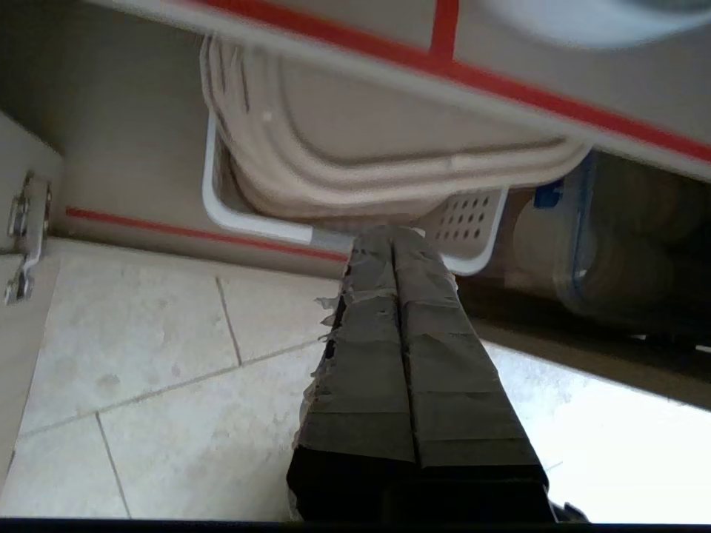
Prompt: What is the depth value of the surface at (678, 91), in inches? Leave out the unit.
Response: 8.6

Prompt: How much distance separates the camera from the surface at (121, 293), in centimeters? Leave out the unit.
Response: 58.6

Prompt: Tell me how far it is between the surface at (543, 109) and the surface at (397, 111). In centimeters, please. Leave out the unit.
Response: 9.3

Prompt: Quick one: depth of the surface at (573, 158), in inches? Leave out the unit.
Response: 12.0

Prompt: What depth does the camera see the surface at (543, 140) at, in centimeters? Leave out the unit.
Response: 29.6

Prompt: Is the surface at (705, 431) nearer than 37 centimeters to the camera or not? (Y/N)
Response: N.

